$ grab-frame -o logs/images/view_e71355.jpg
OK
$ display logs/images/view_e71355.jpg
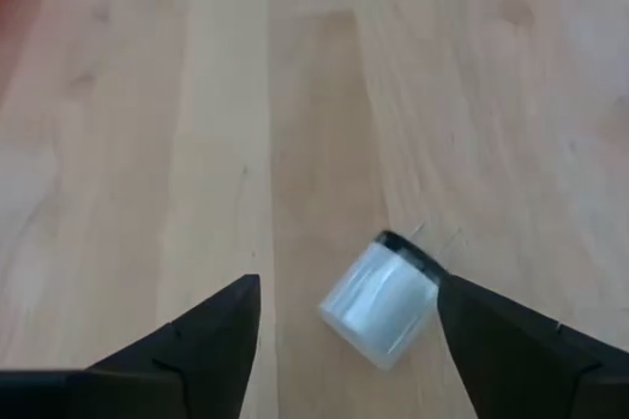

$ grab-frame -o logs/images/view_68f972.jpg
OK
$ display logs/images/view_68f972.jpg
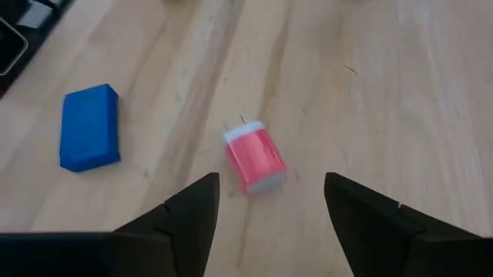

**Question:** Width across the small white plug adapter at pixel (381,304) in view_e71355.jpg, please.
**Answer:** Width-wise, the small white plug adapter at pixel (381,304) in view_e71355.jpg comes in at 3.6 centimetres.

